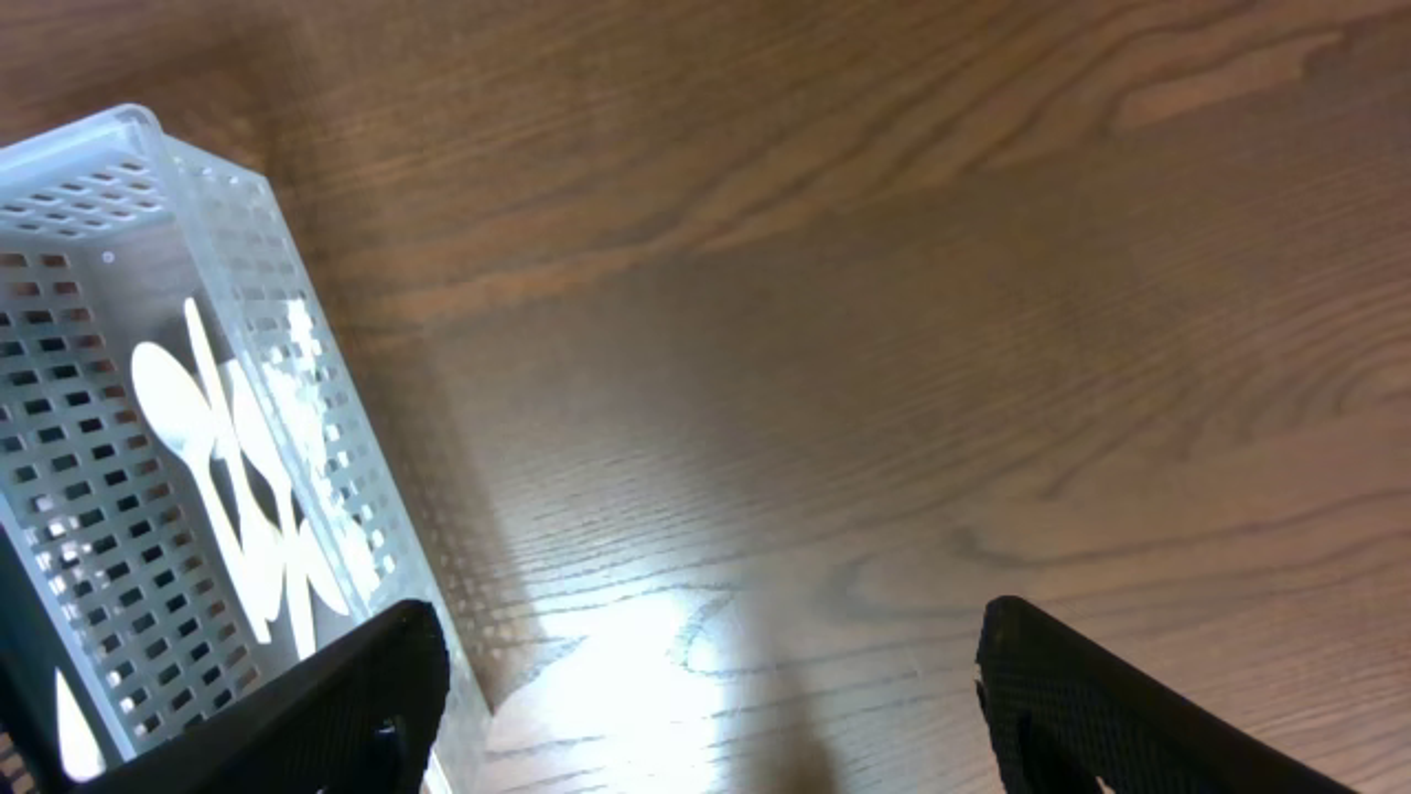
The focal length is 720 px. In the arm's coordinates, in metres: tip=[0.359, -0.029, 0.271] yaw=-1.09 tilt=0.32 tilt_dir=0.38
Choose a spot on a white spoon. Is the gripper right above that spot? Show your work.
White spoon: at (168, 393)
Spot straight below the gripper: (683, 403)
Error right in the picture ≈ -0.257 m
Error up in the picture ≈ 0.005 m
Picture right, in the arm's axes = (cos(yaw), sin(yaw)) = (cos(-1.09), sin(-1.09)) = (0.462, -0.887)
Picture up, in the arm's axes = (-sin(yaw), cos(yaw)) = (0.887, 0.462)
Move = error right × picture right + error up × picture up = -0.257 × (0.462, -0.887) + 0.005 × (0.887, 0.462) = (-0.114, 0.230) m
New position = tip + move = (0.359, -0.029) + (-0.114, 0.230) = (0.245, 0.201) m
Distance to move = √((-0.114)² + 0.230²) = 0.257 m
Lined up (within 0.02 m)? 0.257 ≥ 0.02, so no
